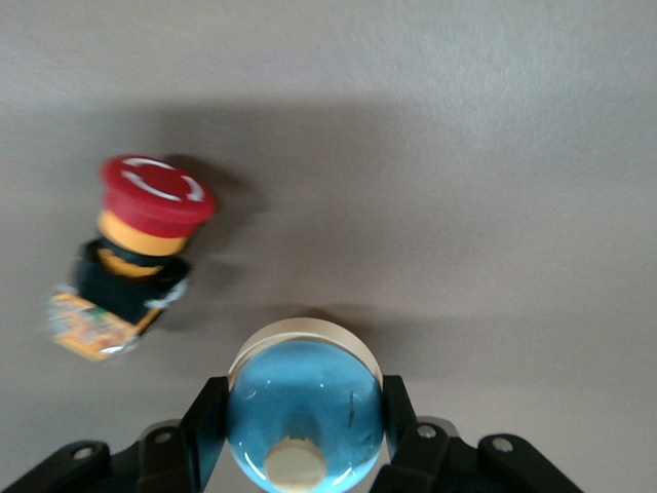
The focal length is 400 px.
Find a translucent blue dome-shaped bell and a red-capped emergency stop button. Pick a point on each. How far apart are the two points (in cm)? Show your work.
Translucent blue dome-shaped bell: at (304, 401), depth ≈ 12.8 cm
Red-capped emergency stop button: at (156, 197), depth ≈ 13.3 cm
Gap in the image plane ≈ 8.3 cm
Depth gap = 13.3 − 12.8 = 0.5 cm
Distance = √(gap in the image plane² + depth gap²) = √(8.3² + 0.5²) = 8.3 cm
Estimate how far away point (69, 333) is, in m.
0.153
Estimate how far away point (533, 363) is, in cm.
17.9
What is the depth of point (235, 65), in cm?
14.5
